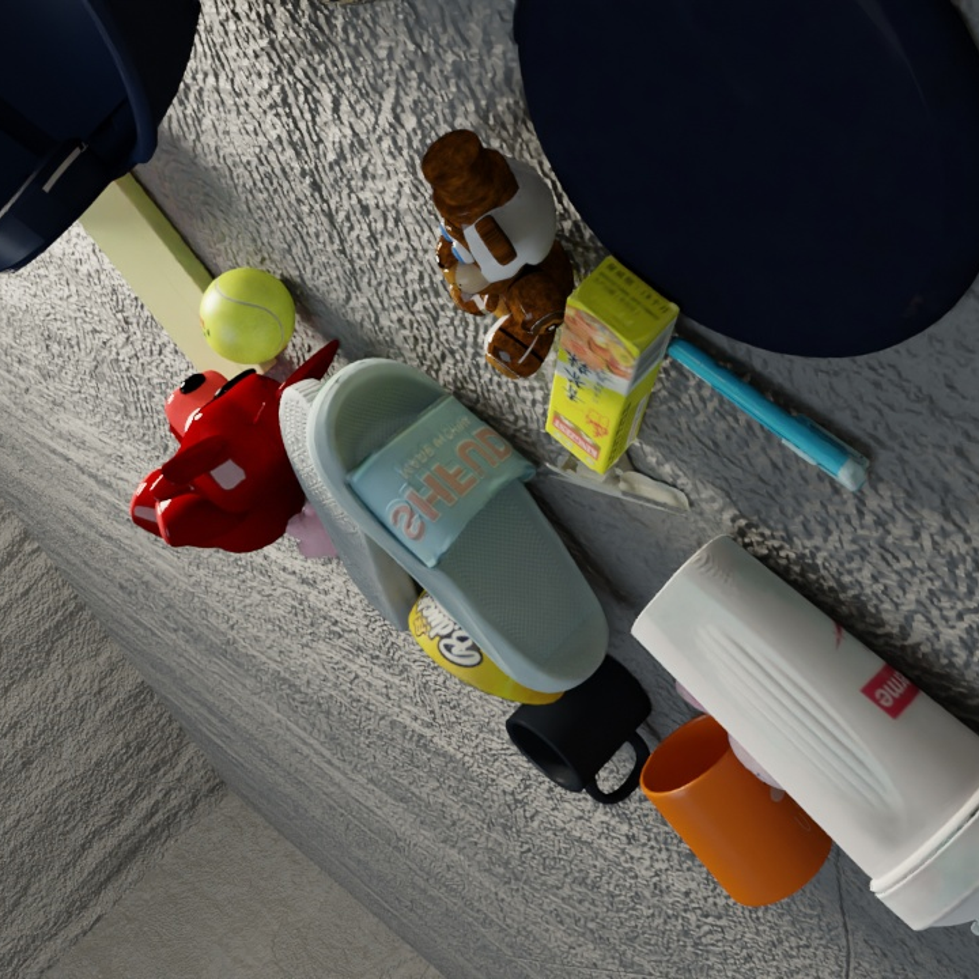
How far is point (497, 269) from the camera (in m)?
0.529
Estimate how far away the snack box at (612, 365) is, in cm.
59.0
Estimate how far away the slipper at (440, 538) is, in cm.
75.3
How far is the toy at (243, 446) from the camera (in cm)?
91.5
